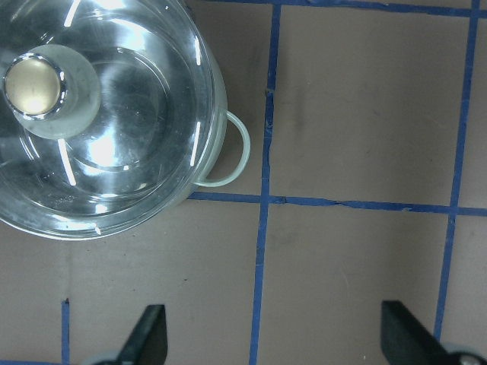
Measuring each object's horizontal distance from the right edge of the image, which is farther, the beige knob or the lid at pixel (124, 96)? Answer: The beige knob
Where would you grab the beige knob, its left or right side, to pull it out toward the nearest side edge of the image? Answer: Left
